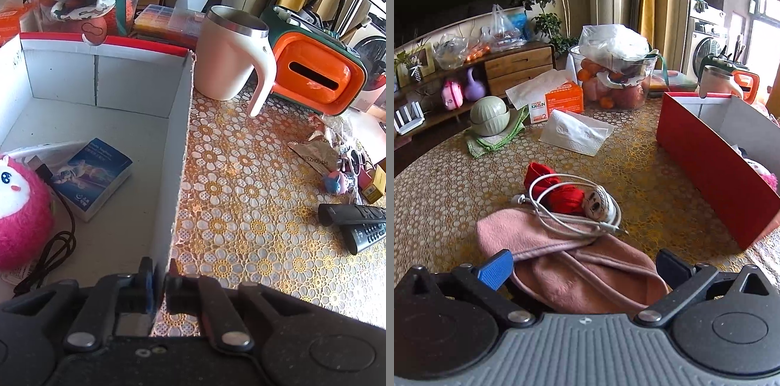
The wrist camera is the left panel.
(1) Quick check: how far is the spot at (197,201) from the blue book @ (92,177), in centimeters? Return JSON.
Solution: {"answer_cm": 11.5}
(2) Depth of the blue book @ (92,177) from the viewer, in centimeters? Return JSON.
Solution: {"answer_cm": 22.8}
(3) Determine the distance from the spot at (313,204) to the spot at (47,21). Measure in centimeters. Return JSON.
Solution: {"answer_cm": 52.3}
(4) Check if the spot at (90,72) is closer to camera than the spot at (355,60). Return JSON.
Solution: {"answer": true}
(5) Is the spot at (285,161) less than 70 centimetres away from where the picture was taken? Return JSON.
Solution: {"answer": true}
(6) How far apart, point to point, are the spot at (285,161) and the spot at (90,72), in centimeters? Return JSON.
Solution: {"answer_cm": 28.1}
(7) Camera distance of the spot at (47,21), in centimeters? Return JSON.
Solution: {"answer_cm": 33.6}
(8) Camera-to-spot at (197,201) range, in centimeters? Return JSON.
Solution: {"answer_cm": 28.4}
